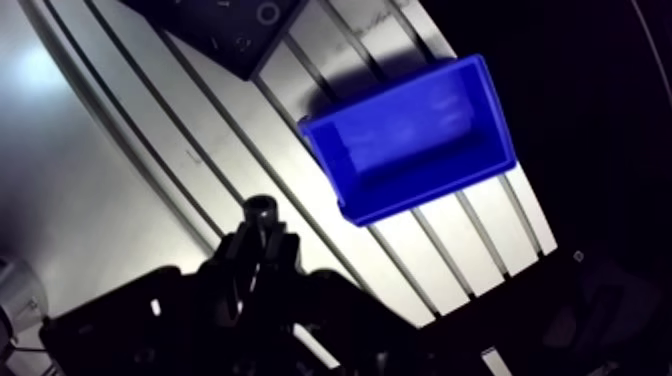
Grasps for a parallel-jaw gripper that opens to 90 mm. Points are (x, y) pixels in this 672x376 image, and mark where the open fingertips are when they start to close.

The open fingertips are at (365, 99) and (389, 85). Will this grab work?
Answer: No

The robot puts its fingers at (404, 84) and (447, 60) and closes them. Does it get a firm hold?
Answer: No

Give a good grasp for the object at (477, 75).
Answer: [[408, 66], [419, 88]]

